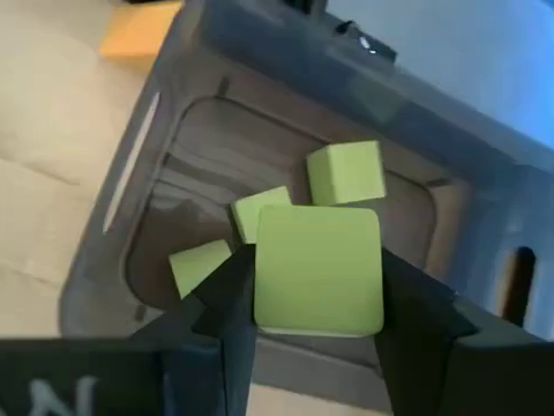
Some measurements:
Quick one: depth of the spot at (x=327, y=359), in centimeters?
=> about 21.6 centimeters
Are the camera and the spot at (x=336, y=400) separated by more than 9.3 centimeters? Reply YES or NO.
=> YES
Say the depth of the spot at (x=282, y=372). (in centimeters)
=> about 20.7 centimeters
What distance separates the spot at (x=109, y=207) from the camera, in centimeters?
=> about 18.7 centimeters
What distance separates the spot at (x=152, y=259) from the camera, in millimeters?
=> about 191 millimeters
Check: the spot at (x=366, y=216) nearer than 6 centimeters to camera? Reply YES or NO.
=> NO
